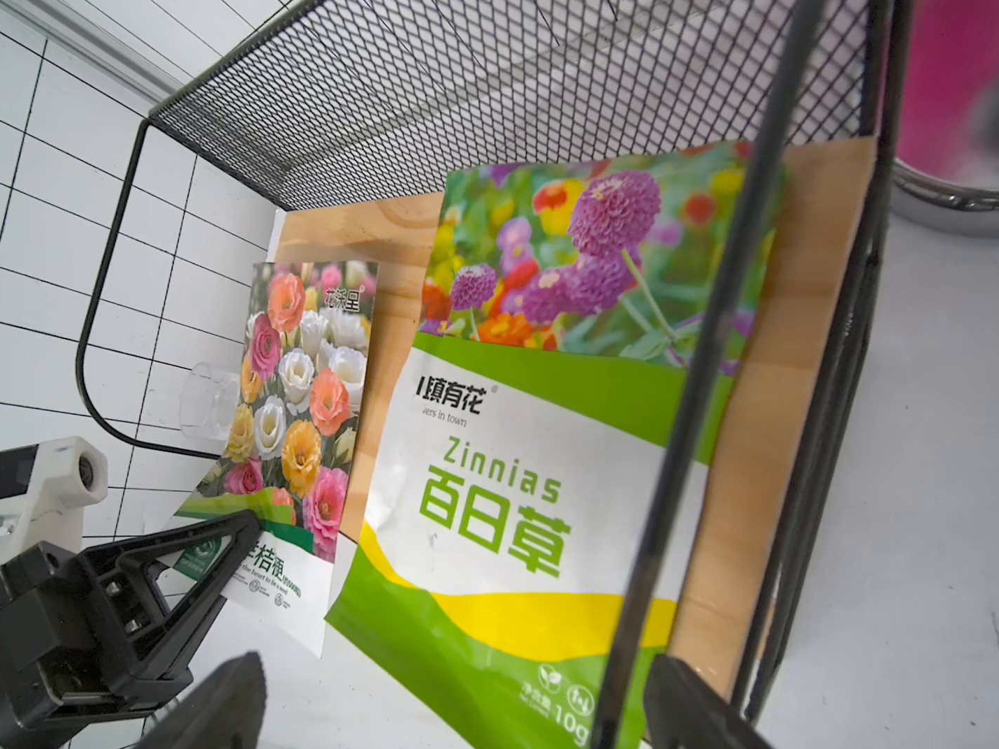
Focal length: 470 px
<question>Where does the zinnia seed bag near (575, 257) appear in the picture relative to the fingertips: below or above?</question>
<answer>above</answer>
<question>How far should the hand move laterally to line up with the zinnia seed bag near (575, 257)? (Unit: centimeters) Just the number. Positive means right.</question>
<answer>+3.6</answer>
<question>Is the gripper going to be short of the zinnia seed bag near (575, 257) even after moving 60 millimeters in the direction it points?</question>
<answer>yes</answer>
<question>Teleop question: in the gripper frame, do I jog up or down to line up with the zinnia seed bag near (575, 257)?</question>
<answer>up</answer>
